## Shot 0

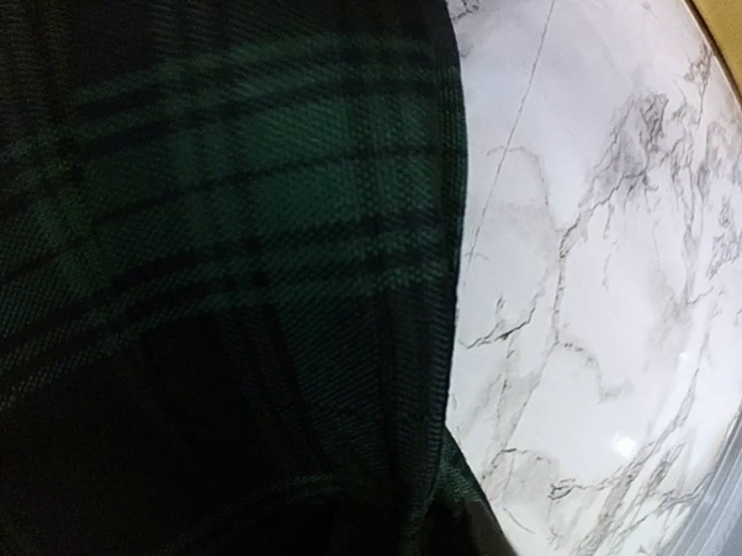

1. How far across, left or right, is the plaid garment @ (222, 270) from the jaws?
Left: 4.3 cm.
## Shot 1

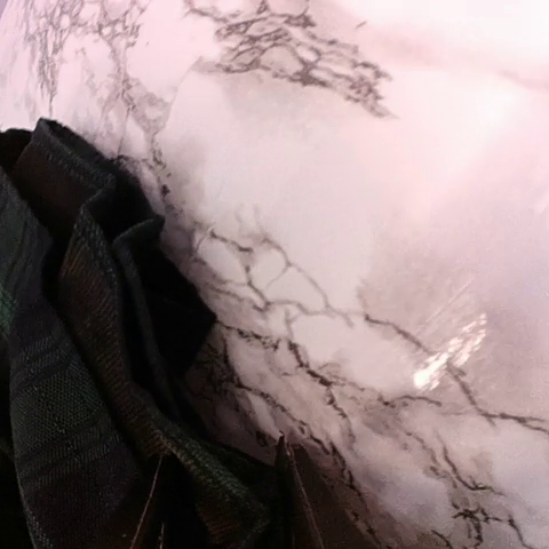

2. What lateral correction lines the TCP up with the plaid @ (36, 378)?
Left: 5.7 cm.
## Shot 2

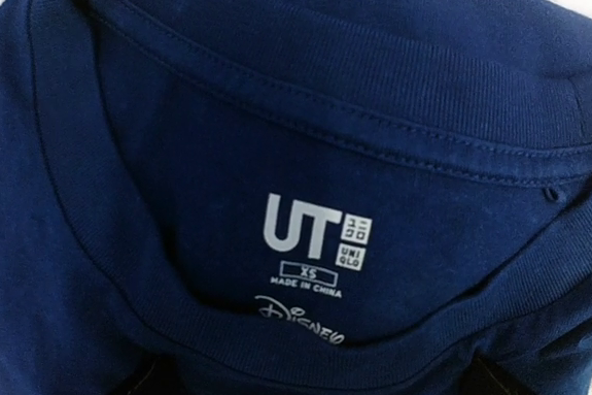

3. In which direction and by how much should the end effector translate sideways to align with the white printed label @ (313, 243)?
Left: 0.1 cm.
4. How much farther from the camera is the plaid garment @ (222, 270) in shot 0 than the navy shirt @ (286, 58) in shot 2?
2.1 cm.
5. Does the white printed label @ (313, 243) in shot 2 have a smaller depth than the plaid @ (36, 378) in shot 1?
Yes.
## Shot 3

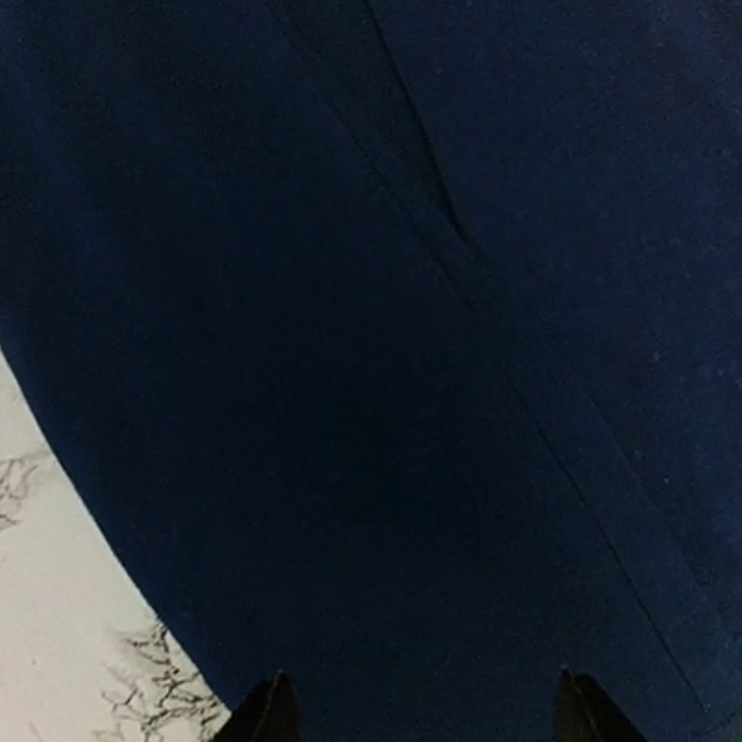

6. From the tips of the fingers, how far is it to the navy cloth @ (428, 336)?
7.5 cm.
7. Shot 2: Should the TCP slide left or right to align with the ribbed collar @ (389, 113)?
Right.
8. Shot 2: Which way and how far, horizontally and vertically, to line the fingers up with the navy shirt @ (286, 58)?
Left: 0.7 cm, then up: 8.5 cm.
